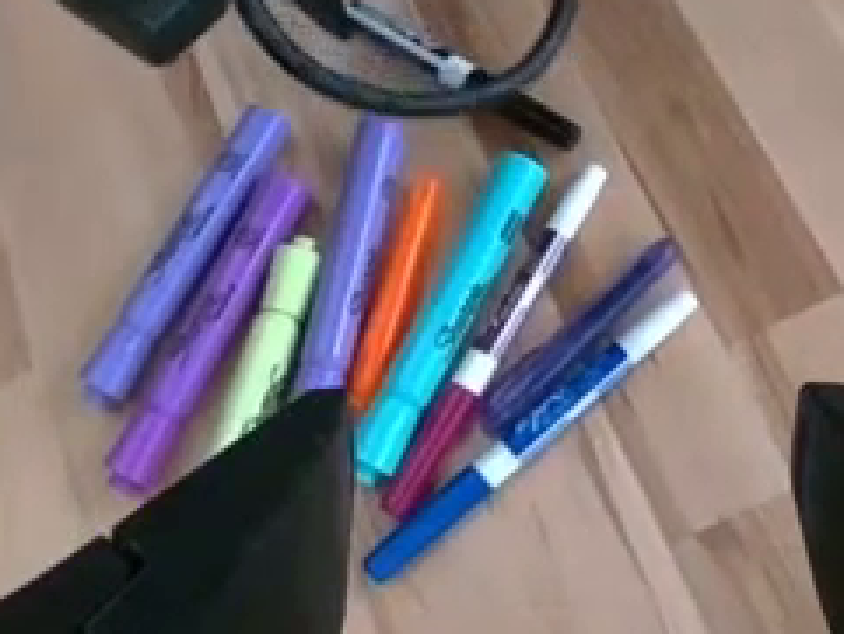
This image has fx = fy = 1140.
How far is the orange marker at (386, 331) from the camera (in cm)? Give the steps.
Physical span ≈ 8.7 cm
Edges: (360, 415), (434, 177)
Span in the image = √((434 - 360)² + (415 - 177)²) = 249 px
Depth = focal length × physical span / span in the image = 1140 × 8.7 / 249 = 39.8 cm
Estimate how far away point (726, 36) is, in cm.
41.5
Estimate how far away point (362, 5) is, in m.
0.439
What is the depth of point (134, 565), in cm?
7.0
